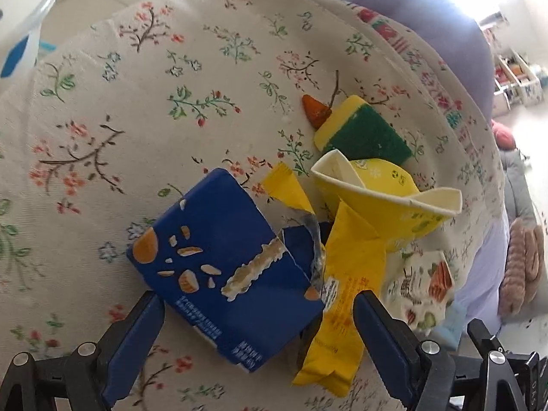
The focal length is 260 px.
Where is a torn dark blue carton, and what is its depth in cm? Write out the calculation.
Pixel: (222, 267)
Endpoints: (183, 315), (275, 235)
Span in pixels = √((275 − 183)² + (315 − 235)²) = 122 px
Actual span ≈ 5.5 cm
Distance = focal length × actual span ÷ span in pixels = 260 × 5.5 ÷ 122 = 11.7 cm
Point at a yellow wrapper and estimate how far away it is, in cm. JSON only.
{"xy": [344, 288], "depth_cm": 15.7}
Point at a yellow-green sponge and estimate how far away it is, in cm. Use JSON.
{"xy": [360, 130], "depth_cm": 19.2}
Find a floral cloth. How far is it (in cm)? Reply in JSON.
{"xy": [149, 74], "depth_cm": 13.5}
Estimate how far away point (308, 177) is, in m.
0.206
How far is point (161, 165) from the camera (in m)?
0.135
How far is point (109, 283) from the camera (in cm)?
10.8
